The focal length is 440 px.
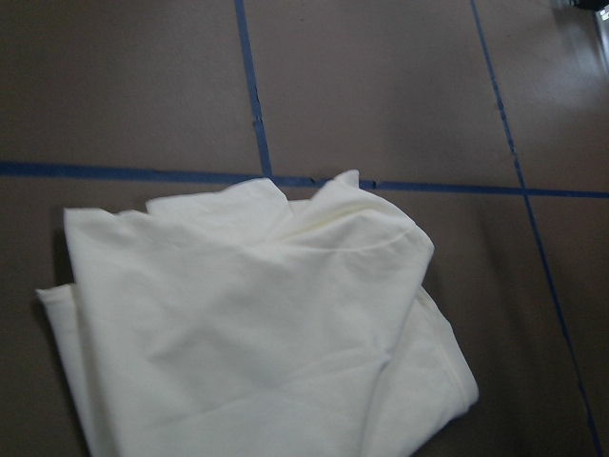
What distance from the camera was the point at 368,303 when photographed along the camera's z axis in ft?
1.32

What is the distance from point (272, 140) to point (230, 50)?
0.10 metres

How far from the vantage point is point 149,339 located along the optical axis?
310mm

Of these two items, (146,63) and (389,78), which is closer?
(146,63)

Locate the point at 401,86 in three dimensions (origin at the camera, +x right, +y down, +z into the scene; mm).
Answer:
(118, -178, 544)

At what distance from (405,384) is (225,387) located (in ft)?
0.57

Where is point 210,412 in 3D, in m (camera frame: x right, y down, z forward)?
(-0.067, 0.130, 0.316)

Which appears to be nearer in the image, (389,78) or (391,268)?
(391,268)

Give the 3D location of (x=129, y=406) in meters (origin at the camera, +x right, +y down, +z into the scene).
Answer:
(-0.116, 0.116, 0.293)

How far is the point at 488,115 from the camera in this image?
2.005ft

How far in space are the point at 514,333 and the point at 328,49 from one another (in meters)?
0.39

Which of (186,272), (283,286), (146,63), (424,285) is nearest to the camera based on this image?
(186,272)

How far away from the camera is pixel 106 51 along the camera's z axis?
0.38 meters

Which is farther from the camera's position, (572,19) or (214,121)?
(572,19)

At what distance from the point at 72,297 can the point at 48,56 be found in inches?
7.79

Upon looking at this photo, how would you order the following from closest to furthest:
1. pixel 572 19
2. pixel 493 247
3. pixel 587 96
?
pixel 493 247
pixel 587 96
pixel 572 19

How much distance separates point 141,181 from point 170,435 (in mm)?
193

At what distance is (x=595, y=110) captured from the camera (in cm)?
76.1

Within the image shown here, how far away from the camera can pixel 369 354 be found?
385 millimetres

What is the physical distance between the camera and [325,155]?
1.498ft

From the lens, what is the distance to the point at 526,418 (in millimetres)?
481

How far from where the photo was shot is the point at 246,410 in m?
0.33

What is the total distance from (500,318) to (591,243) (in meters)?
0.25
